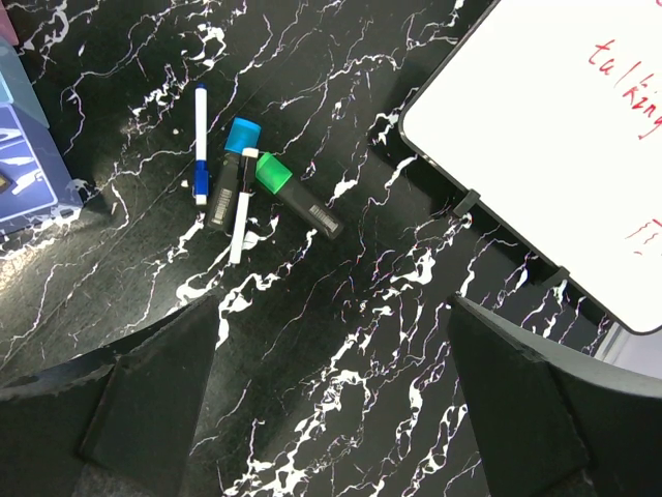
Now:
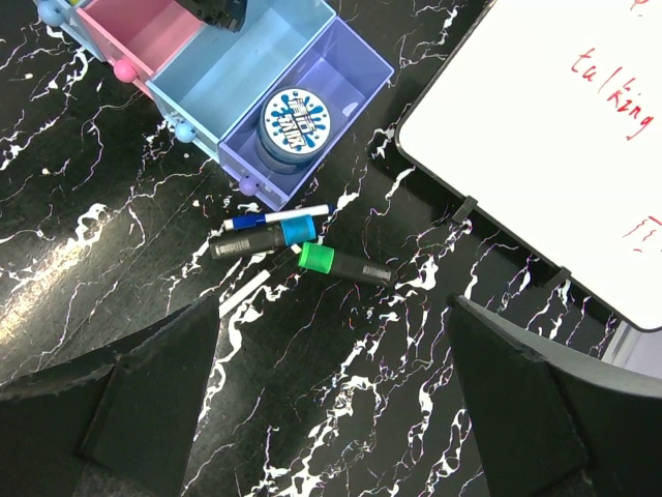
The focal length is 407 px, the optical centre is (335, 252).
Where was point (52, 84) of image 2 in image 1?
[28, 44]
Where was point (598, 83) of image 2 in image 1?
[615, 77]
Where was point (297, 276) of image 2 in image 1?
[289, 265]
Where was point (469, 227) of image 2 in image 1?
[468, 221]
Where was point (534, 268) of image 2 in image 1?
[531, 266]
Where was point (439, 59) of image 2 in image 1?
[448, 43]
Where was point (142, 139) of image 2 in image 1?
[127, 111]
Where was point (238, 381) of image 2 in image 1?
[224, 372]
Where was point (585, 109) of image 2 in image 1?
[599, 104]
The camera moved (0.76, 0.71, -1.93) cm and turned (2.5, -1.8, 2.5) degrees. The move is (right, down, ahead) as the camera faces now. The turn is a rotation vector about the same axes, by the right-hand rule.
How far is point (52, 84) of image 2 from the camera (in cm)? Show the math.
Same point in image 1: (28, 44)
Lens distortion: small
Corrected for the turn = (28, 44) rotated by (-2.5, 1.8, -2.5) degrees = (45, 83)
Disparity in x = 45 - 52 = -7 px, too small to triangulate
Depth ~ 37.9 cm
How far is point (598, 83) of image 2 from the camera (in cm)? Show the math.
Same point in image 1: (615, 77)
Lens distortion: small
Corrected for the turn = (615, 77) rotated by (-2.5, 1.8, -2.5) degrees = (621, 82)
Disparity in x = 621 - 598 = 23 px
Pixels from centre = 621 - 335 = 286 px
Depth = (focal length * move right - pixels from centre * move ahead) / disparity = (407 * 0.76 - 286 * (-1.93)) / 23 = (309.32 - (-551.98)) / 23 = 861.3 / 23 = 37.4 cm
